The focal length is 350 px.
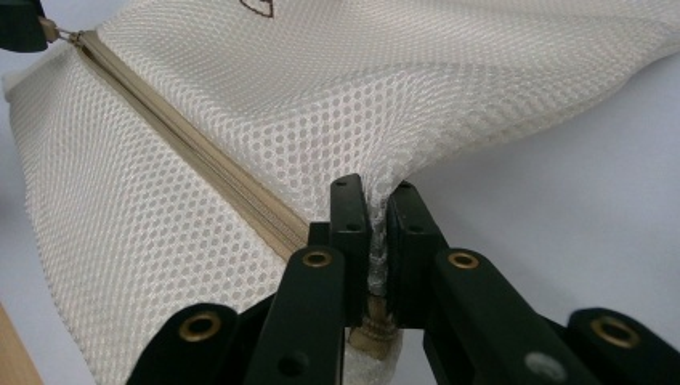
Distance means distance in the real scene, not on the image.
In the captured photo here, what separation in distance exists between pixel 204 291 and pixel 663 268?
0.181 meters

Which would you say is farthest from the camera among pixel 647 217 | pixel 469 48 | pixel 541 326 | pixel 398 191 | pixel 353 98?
pixel 469 48

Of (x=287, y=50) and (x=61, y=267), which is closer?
(x=61, y=267)

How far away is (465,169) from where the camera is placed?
0.184 meters

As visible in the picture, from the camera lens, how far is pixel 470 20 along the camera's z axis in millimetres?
211

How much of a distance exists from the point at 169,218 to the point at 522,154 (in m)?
0.170

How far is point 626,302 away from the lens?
0.466 ft

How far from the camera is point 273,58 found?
21.4 centimetres

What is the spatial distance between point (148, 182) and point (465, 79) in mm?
134

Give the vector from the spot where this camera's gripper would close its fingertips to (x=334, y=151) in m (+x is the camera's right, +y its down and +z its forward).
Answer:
(-0.011, -0.021, 0.011)

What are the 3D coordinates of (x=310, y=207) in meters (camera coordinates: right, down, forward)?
(-0.010, 0.005, 0.115)

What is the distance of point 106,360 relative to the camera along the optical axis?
0.124 meters

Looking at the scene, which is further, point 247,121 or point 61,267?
point 61,267

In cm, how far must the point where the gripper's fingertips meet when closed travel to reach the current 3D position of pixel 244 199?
4.6

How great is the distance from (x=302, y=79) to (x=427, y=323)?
16.9 centimetres

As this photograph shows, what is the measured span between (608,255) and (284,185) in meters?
0.143

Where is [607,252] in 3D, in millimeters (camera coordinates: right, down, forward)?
(117, 27, 152)

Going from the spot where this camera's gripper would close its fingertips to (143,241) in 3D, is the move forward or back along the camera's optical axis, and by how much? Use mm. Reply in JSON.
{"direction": "forward", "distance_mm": 24}

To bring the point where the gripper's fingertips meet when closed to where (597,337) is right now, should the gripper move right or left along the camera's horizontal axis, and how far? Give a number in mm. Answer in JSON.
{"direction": "right", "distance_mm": 31}

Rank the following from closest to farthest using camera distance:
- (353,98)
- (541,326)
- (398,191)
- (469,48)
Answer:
(541,326) < (398,191) < (353,98) < (469,48)

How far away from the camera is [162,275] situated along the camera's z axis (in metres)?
0.123

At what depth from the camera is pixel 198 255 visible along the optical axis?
4.80 inches

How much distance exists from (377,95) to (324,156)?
29 millimetres

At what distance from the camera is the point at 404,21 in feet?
0.759

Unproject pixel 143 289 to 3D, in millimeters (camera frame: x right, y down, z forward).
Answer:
(-71, 35, 125)

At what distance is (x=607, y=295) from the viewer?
0.475 ft
